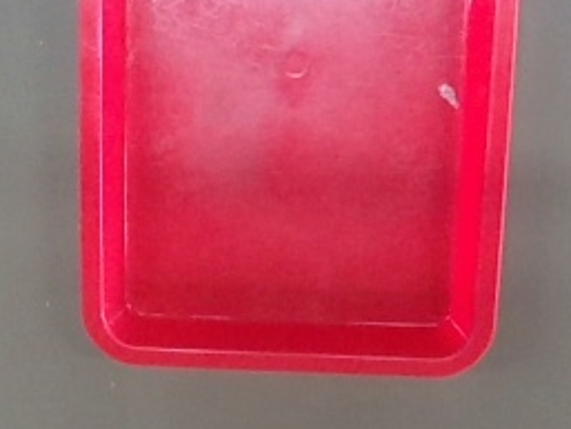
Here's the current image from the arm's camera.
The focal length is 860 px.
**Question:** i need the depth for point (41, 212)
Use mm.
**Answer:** 576 mm

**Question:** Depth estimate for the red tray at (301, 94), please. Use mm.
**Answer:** 552 mm

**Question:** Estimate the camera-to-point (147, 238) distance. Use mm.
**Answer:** 576 mm

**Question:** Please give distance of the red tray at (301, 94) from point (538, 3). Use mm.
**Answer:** 160 mm

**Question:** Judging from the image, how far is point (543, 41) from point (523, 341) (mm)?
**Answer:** 199 mm

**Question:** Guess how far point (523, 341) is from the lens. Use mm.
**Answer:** 586 mm

